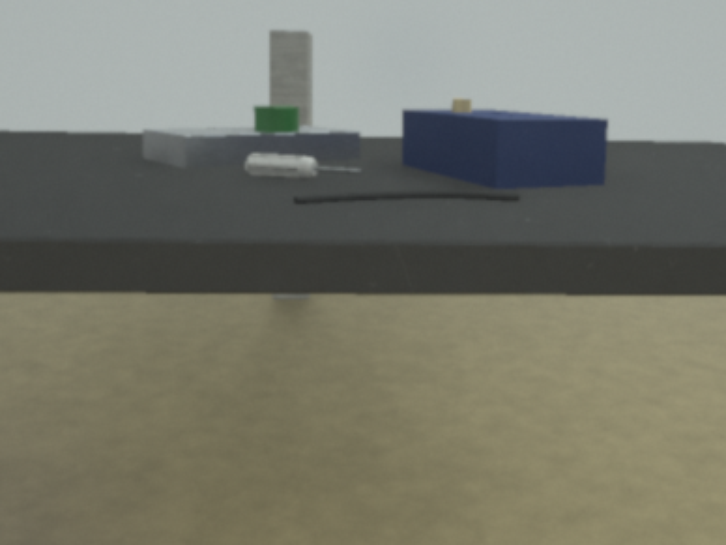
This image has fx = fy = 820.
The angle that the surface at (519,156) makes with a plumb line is 0°.
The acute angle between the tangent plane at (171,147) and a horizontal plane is 90°.
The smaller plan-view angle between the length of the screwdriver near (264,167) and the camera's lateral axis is 24°.
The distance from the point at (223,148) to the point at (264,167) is 4 inches.
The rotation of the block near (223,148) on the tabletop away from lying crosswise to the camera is 35°.
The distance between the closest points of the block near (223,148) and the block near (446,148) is 3 inches.
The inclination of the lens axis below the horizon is 13°.
